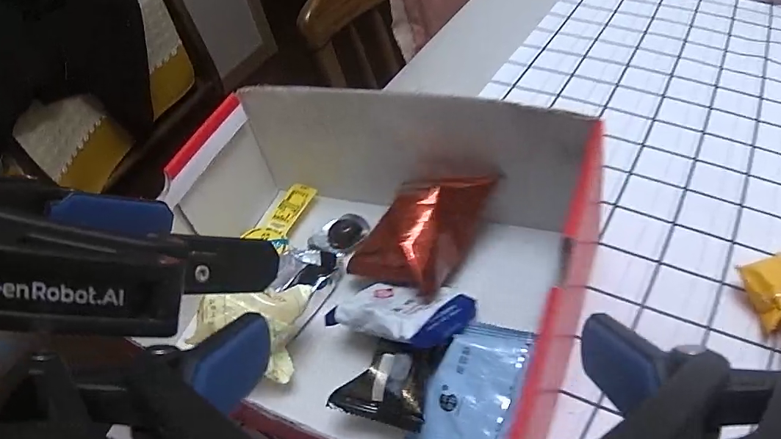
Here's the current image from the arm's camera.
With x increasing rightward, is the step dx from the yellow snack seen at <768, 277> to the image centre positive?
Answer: no
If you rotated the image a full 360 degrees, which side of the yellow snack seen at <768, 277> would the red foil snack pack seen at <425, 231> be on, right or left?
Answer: left
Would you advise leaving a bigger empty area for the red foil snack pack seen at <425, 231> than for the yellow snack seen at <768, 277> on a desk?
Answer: yes
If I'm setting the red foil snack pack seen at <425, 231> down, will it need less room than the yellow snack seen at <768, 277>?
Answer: no
